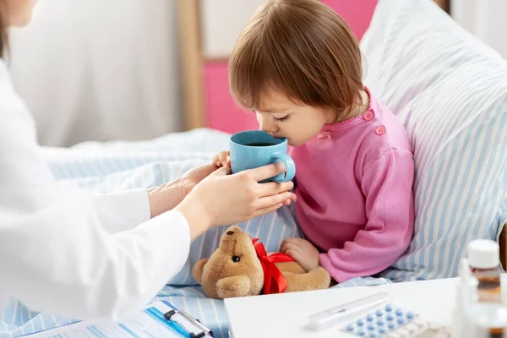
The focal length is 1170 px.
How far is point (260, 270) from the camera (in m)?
1.623
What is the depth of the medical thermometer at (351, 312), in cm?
139.4
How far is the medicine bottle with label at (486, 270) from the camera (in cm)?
131.7
